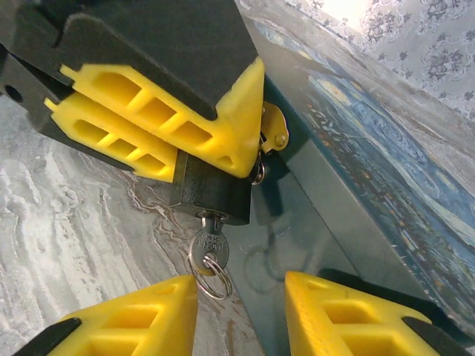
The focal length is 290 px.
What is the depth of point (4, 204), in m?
0.158
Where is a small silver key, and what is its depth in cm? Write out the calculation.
Position in the image: (210, 242)
Opposite edges: (209, 215), (209, 275)
Apparent size = 275 - 215 = 60 px
Actual size ≈ 2.0 cm
Depth = focal length * actual size / apparent size = 290 * 2.0 / 60 = 9.7 cm
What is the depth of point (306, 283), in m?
0.081
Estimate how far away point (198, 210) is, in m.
0.097
